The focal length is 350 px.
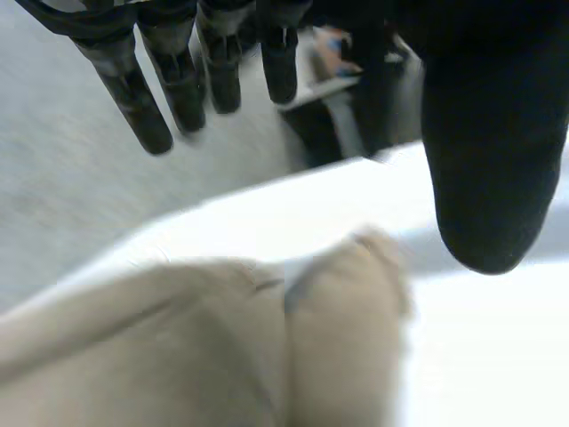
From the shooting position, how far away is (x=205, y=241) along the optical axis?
0.530 metres

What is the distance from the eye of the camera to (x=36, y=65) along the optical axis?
696mm

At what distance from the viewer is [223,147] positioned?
4.012 ft

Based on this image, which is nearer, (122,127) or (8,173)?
(8,173)

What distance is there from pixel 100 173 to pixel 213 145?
457 millimetres

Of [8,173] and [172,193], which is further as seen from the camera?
[172,193]

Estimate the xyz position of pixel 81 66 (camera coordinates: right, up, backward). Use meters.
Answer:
(-0.462, 0.341, -0.784)

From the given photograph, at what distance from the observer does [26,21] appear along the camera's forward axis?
2.281 ft

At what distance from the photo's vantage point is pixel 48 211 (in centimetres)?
66.6

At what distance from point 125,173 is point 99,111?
0.500 ft

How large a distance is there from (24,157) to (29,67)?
7.42 inches

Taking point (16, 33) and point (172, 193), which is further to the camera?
point (172, 193)

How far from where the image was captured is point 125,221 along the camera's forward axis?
81.8 cm

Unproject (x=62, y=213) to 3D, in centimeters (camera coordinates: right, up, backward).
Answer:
(-44.3, 0.7, -68.9)

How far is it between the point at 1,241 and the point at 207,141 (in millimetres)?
670

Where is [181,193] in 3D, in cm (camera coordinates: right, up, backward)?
(-29.7, 6.6, -100.1)

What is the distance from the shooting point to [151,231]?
78.1 cm

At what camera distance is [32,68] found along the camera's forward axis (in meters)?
0.688

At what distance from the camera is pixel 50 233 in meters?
0.662

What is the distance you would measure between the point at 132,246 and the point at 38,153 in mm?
251

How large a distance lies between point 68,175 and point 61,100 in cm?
16.2
